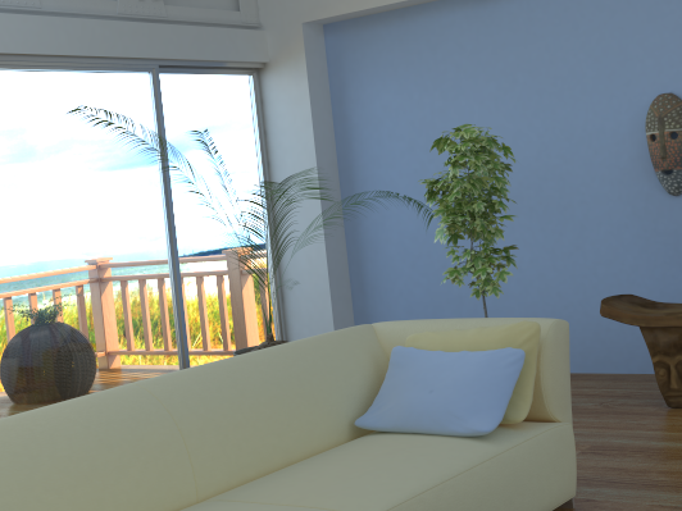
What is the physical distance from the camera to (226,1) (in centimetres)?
707

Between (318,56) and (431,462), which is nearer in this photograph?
(431,462)

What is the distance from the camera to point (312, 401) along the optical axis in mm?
3757

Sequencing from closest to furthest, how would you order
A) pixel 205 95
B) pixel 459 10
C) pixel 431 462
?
pixel 431 462
pixel 459 10
pixel 205 95

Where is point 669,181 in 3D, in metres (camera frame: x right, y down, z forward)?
(1.69, -0.38, 5.71)

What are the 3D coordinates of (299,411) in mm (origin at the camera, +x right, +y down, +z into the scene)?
(-128, 496, 3699)

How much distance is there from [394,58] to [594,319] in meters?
1.99

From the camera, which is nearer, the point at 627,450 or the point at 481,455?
the point at 481,455

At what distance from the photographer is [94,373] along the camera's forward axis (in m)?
6.19

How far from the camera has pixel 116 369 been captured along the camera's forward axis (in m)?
6.30

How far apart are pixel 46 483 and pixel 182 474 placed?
1.40 feet

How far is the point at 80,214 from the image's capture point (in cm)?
616

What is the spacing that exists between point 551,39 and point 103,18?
8.12 feet

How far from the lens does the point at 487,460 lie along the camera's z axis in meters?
3.37

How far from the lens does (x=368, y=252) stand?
7123mm

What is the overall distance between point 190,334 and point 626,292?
2.53 m

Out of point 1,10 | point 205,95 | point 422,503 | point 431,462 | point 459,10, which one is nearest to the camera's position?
point 422,503

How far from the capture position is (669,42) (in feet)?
18.7

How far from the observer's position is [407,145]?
6839mm

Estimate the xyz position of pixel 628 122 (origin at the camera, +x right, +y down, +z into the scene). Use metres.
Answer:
(1.53, -0.70, 5.90)

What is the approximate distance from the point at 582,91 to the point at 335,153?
5.85 ft

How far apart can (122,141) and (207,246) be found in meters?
0.88

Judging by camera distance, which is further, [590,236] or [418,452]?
[590,236]
